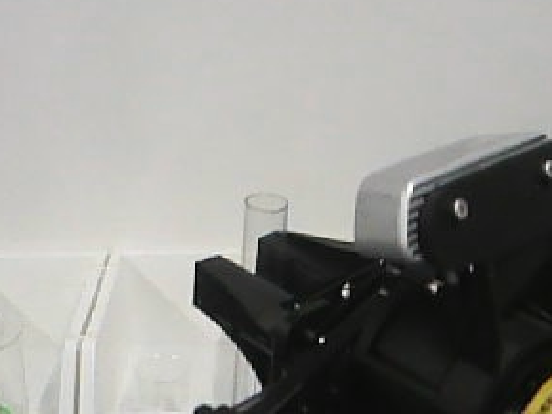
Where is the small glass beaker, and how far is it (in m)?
(163, 376), 0.944 m
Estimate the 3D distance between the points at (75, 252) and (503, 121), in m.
0.452
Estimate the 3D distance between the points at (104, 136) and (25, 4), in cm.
14.1
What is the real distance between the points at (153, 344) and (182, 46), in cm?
31.6
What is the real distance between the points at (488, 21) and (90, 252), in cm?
45.6
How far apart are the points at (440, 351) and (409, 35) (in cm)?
65.3
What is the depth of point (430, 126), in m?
0.930
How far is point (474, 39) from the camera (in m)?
0.899
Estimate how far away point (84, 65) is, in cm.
89.2
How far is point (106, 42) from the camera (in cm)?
88.5
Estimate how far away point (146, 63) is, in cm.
89.7
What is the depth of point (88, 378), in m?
0.801
